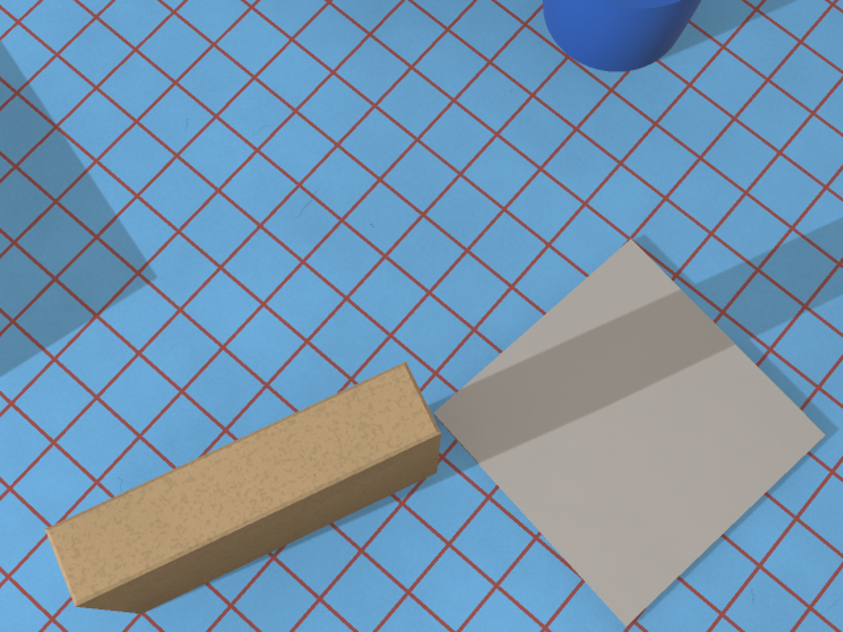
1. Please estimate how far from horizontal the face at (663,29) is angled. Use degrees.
87
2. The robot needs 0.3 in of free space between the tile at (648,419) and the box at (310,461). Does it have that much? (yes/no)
No.
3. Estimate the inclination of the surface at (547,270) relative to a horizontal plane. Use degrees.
0
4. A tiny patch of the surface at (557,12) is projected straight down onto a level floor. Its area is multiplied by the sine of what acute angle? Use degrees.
4
